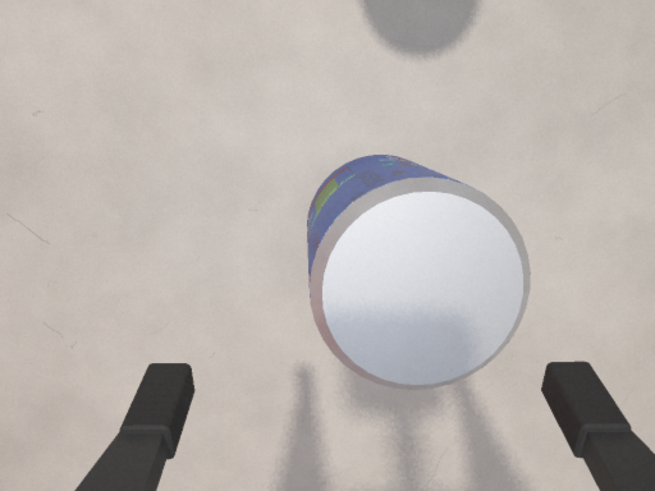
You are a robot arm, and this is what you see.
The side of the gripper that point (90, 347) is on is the left.
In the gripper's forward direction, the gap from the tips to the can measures seven centimetres.
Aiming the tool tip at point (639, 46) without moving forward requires fifteen centimetres to the right and four centimetres up.
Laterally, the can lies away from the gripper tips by two centimetres to the right.
